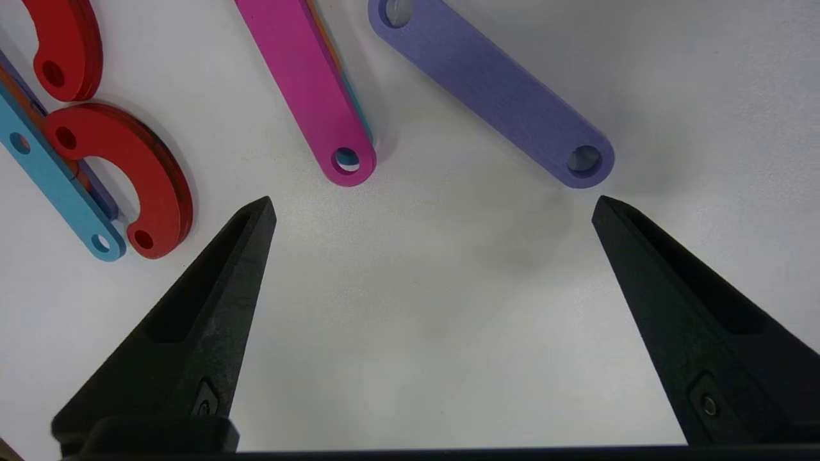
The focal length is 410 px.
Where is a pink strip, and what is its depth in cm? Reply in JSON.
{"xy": [307, 84], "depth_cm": 13.0}
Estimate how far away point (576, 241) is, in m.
0.14
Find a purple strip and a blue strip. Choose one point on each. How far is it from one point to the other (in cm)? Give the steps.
Purple strip: at (492, 89), depth ≈ 12.3 cm
Blue strip: at (54, 186), depth ≈ 17.7 cm
Gap in the image plane ≈ 18.0 cm
Depth gap = 17.7 − 12.3 = 5.4 cm
Straight-line distance = √(gap in the image plane² + depth gap²) = √(18.0² + 5.4²) = 18.8 cm
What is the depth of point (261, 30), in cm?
12.6
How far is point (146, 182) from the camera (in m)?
0.17
